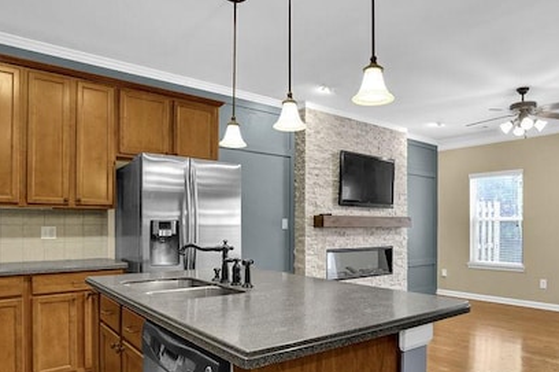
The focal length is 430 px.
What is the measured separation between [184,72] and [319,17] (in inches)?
67.2

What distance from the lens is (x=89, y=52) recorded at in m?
3.93

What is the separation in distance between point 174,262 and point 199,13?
191 cm

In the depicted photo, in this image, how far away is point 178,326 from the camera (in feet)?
4.18

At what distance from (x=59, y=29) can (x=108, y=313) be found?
2427 mm

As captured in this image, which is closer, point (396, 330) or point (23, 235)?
point (396, 330)

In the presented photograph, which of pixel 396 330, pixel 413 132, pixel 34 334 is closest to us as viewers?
pixel 396 330

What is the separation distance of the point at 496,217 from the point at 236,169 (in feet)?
15.3

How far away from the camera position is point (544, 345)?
403 cm

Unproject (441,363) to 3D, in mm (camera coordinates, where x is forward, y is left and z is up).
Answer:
(3546, -1440, -1565)

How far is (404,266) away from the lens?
630 cm

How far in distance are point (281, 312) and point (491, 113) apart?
17.0ft

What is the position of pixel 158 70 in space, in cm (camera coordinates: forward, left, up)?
(434, 115, 109)

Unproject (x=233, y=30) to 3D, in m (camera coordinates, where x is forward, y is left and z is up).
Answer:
(3.46, 0.34, 1.19)

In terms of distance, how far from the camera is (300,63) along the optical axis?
409cm

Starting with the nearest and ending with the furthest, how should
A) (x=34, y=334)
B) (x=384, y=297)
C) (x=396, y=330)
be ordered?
(x=396, y=330)
(x=384, y=297)
(x=34, y=334)

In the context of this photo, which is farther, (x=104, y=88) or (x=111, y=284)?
(x=104, y=88)

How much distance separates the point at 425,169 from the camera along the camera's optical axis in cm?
717

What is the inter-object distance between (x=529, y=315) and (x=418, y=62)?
3.85m

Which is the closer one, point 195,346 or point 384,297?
point 195,346

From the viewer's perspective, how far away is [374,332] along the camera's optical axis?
1.21m

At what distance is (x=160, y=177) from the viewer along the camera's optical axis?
3534 millimetres

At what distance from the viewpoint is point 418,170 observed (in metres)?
7.04
